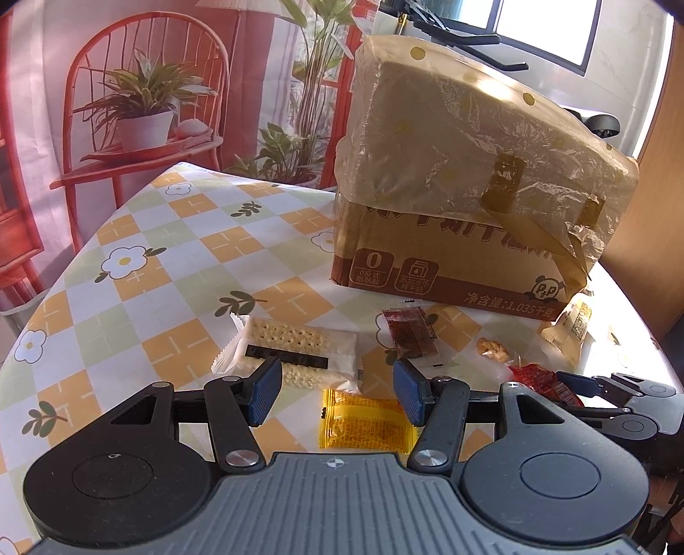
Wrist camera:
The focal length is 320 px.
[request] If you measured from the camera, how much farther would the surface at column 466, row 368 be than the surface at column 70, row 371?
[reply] 82 mm
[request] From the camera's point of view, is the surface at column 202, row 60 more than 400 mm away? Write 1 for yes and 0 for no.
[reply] 1
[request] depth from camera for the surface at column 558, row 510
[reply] 37 mm
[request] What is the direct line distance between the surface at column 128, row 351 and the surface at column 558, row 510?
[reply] 273 mm
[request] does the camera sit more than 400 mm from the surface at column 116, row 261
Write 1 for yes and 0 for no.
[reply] 0
